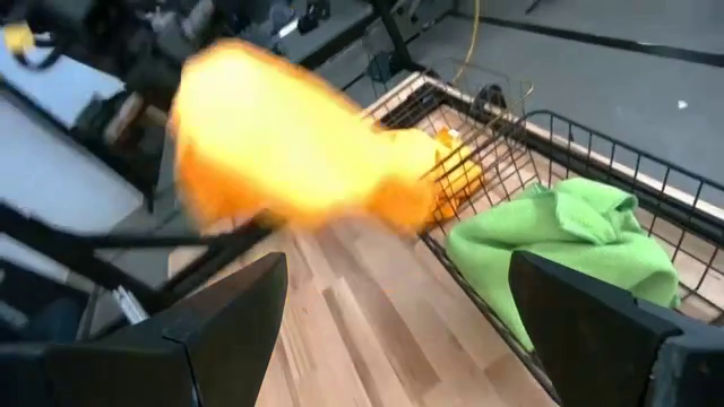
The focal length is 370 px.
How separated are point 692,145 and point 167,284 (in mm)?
1799

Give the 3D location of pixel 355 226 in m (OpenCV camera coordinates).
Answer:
(-0.023, 0.039, 0.671)

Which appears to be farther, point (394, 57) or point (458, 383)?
point (394, 57)

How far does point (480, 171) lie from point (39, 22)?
0.535 metres

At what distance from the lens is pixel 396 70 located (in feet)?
9.566

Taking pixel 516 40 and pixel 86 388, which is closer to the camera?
pixel 86 388

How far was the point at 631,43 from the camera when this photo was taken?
1.869m

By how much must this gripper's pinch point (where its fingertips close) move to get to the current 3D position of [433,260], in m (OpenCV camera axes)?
(0.086, 0.063, 0.434)

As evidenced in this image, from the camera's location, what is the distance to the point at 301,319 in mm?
587

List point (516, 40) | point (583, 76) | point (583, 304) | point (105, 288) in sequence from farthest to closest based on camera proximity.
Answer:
point (516, 40) > point (583, 76) > point (105, 288) > point (583, 304)

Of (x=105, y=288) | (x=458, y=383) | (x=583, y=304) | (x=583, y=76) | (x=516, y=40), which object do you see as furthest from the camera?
(x=516, y=40)

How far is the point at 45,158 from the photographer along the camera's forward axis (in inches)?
114.08

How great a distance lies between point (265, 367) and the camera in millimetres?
91

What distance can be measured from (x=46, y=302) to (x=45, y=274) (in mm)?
321

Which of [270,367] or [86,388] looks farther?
[270,367]

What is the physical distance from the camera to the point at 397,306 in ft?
1.711

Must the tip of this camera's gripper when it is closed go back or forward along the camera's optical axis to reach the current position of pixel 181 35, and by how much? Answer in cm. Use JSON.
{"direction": "forward", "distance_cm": 22.9}

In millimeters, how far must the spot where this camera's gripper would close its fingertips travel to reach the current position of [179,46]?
337

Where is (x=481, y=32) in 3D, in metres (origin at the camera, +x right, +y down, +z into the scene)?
(0.828, -1.270, 2.680)

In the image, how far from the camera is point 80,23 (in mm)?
295

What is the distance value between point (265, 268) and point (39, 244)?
71.9 cm

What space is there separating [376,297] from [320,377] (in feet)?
0.436

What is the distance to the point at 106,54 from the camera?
1.102 feet

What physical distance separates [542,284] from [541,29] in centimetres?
272.9

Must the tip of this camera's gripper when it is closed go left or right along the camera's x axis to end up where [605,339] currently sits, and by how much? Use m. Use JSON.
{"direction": "right", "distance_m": 0.035}

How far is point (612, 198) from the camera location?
0.349 meters

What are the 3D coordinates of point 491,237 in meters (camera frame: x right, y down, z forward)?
(0.124, 0.033, 0.371)
